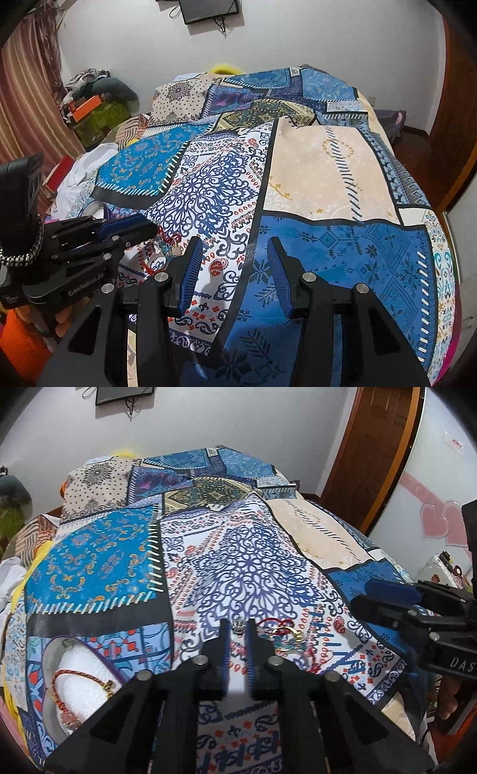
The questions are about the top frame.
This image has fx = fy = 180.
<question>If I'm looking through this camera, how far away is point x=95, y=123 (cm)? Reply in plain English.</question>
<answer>Somewhere near 115.4cm.</answer>
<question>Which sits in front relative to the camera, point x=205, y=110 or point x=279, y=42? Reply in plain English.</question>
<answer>I'd say point x=205, y=110.</answer>
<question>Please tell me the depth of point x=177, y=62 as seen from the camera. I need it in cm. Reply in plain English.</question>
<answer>Looks like 115.2cm.</answer>
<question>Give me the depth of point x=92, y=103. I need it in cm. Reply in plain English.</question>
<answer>I'd estimate 104.8cm.</answer>
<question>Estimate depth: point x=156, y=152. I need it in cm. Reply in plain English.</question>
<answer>33.8cm, roughly.</answer>
